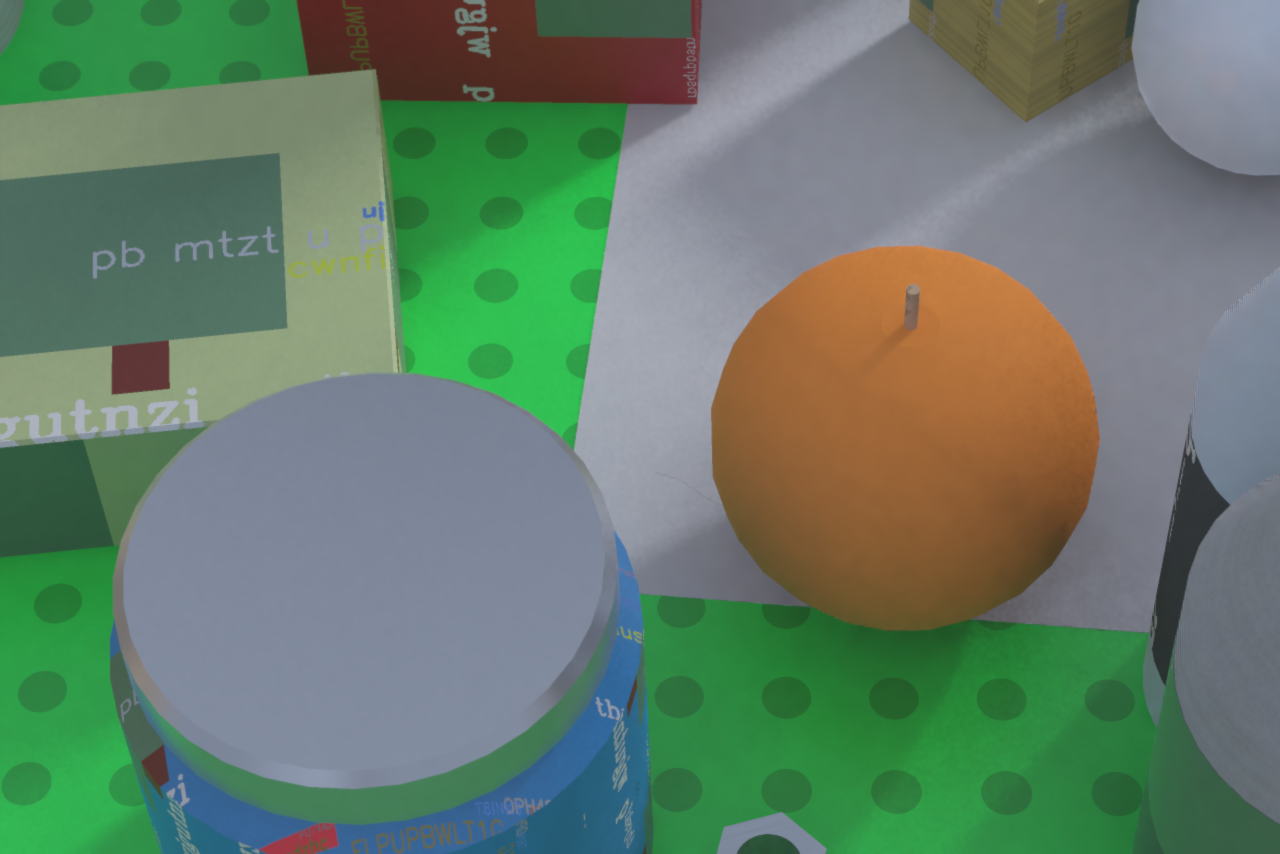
How far does the jar at pixel (x=382, y=633) lie from the point of view of this shot?
That's 479 mm.
What distance separates the spot at pixel (x=53, y=462) from the camera?
Estimated at 584 mm.
Can you tell if the spot at pixel (x=411, y=742) is closer to the camera than the spot at pixel (x=744, y=217)?
yes
How far from the camera would you say the spot at pixel (x=203, y=518) is?
Approximately 493 mm.
Determine whether the spot at pixel (x=347, y=730) or the spot at pixel (x=1014, y=569) is closer to the camera.
The nearer one is the spot at pixel (x=347, y=730).
